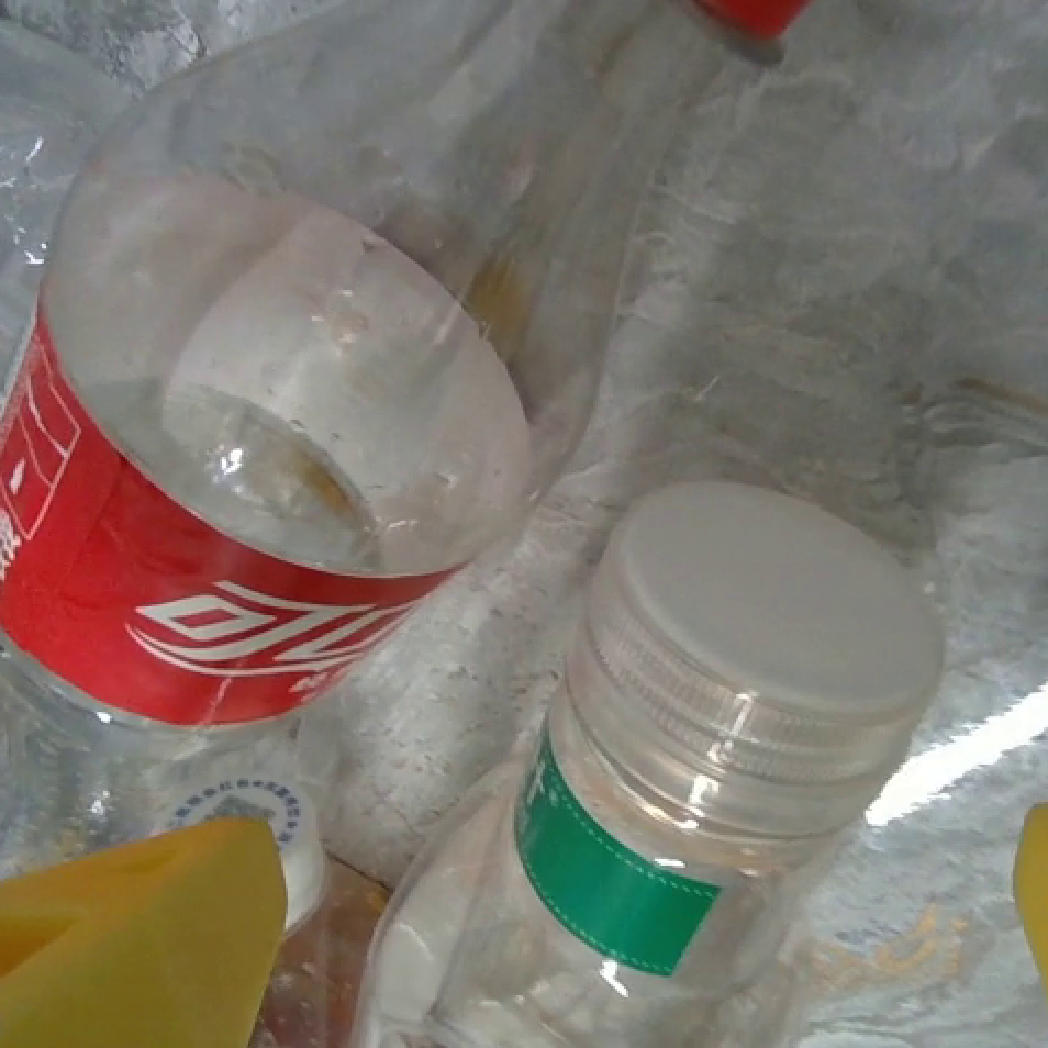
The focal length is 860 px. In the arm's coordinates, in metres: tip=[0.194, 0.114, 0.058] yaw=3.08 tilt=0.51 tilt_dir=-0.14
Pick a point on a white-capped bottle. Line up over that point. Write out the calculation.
White-capped bottle: pixel (726, 728)
Going straight down, the gripper lands at: (649, 853)
Error right in the picture ≈ 0.009 m
Error up in the picture ≈ 0.020 m
Picture right, in the arm's axes = (cos(yaw), sin(yaw)) = (cos(3.08), sin(3.08)) = (-0.998, 0.062)
Picture up, in the arm's axes = (-sin(yaw), cos(yaw)) = (-0.062, -0.998)
Move = error right × picture right + error up × picture up = 0.009 × (-0.998, 0.062) + 0.020 × (-0.062, -0.998) = (-0.010, -0.019) m
Goal = tip + move = (0.194, 0.114) + (-0.010, -0.019) = (0.184, 0.095) m
Distance to move = √((-0.010)² + (-0.019)²) = 0.021 m
Lined up already (within 0.02 m)? 0.021 ≥ 0.02, so no
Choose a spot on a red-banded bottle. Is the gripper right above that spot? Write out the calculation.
Red-banded bottle: pixel (220, 550)
Going straight down, the gripper lands at: (649, 853)
Error right in the picture ≈ -0.044 m
Error up in the picture ≈ 0.033 m
Picture right, in the arm's axes = (cos(yaw), sin(yaw)) = (cos(3.08), sin(3.08)) = (-0.998, 0.062)
Picture up, in the arm's axes = (-sin(yaw), cos(yaw)) = (-0.062, -0.998)
Move = error right × picture right + error up × picture up = -0.044 × (-0.998, 0.062) + 0.033 × (-0.062, -0.998) = (0.042, -0.036) m
Goal = tip + move = (0.194, 0.114) + (0.042, -0.036) = (0.236, 0.078) m
Distance to move = √(0.042² + (-0.036)²) = 0.055 m
Lined up (within 0.02 m)? 0.055 ≥ 0.02, so no
